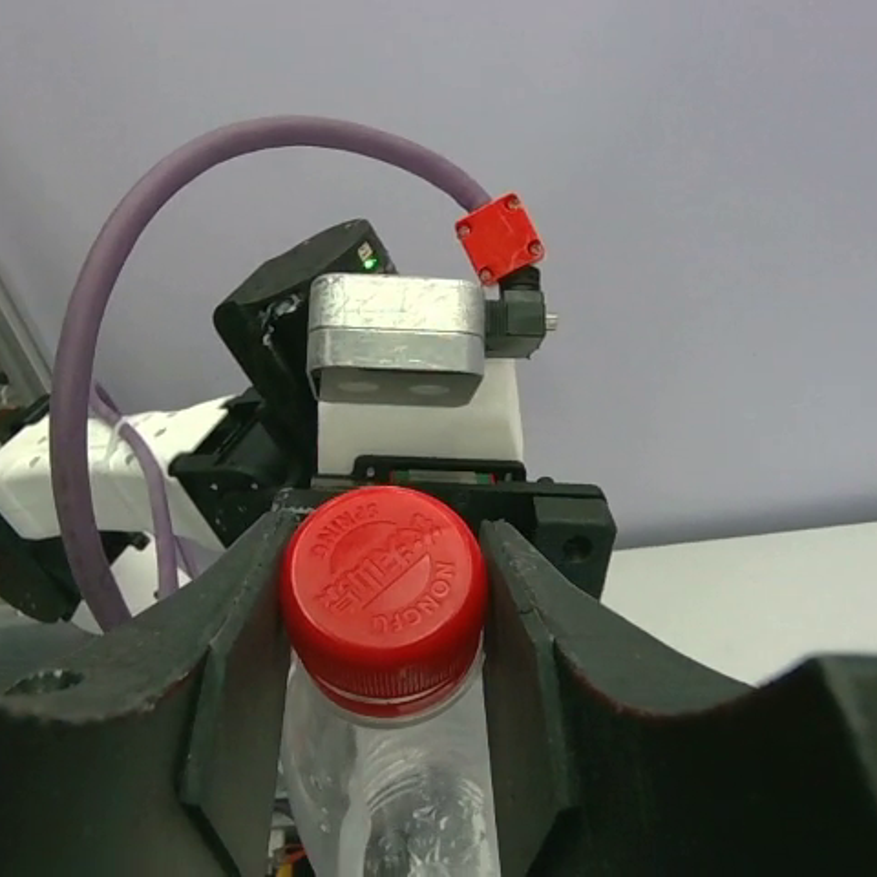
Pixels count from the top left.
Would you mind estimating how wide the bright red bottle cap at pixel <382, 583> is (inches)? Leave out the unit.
1.2
